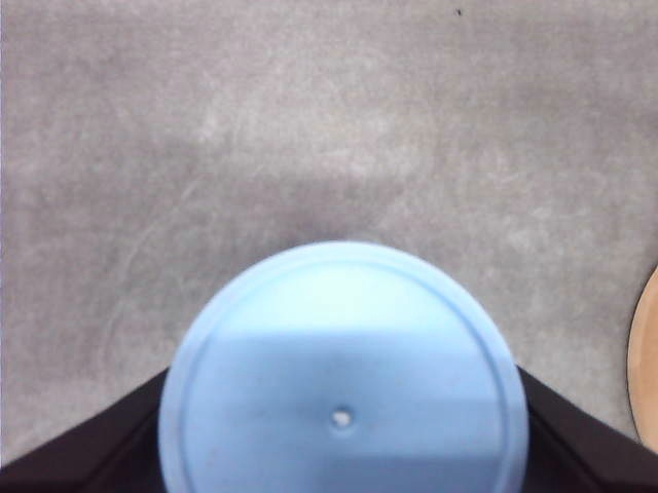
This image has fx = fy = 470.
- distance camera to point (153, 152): 193 mm
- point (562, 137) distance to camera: 220 mm
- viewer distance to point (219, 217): 193 mm
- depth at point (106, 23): 198 mm
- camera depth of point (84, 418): 175 mm
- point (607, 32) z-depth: 232 mm
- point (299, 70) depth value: 207 mm
